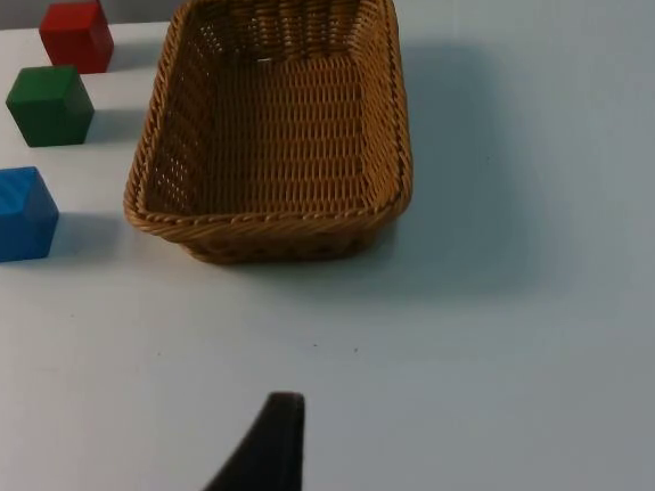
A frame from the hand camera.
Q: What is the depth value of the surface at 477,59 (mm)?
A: 674
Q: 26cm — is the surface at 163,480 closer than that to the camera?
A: No
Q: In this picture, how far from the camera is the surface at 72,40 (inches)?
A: 26.6
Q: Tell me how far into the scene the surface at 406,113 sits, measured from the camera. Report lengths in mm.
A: 523
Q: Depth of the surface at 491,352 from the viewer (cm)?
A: 45.3
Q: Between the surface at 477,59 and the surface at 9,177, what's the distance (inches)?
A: 16.9
